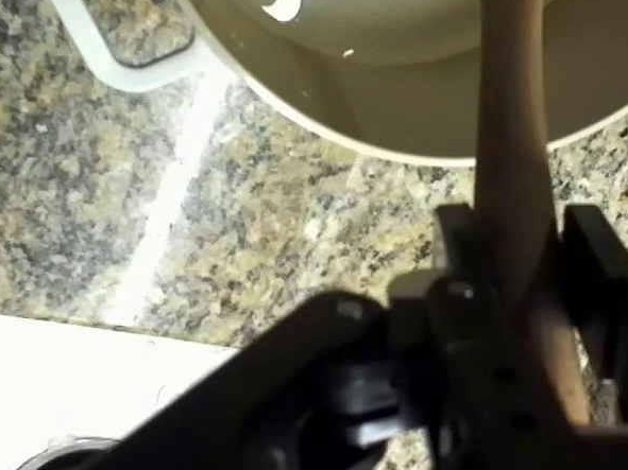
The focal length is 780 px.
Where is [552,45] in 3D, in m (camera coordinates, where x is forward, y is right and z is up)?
(0.328, 0.104, 0.083)

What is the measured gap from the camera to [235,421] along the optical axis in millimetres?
97

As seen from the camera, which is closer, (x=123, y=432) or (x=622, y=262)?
(x=622, y=262)

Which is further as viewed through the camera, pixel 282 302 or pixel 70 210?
pixel 282 302

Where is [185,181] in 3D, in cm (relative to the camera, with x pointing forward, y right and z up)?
(36.8, -5.9, 2.5)

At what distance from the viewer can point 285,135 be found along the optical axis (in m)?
0.371

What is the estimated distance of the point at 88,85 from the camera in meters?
0.333

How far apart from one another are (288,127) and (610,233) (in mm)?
241

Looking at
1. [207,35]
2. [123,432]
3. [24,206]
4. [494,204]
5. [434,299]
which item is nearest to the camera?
[434,299]

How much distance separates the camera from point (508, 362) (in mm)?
100

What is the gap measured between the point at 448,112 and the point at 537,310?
0.546 feet

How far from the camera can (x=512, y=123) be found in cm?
16.1

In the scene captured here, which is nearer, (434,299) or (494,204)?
(434,299)

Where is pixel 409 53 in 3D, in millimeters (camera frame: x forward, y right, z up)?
(341, 43, 81)

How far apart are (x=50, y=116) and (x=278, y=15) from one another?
0.343 feet

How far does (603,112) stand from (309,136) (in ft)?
0.468

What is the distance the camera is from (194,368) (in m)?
0.621

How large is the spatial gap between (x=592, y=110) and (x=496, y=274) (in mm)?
164

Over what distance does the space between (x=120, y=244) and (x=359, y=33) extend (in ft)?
0.486

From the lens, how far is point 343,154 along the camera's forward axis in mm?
386

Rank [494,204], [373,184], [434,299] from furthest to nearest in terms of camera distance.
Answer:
[373,184], [494,204], [434,299]

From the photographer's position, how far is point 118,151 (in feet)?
1.152

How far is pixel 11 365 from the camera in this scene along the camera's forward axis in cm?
57.1
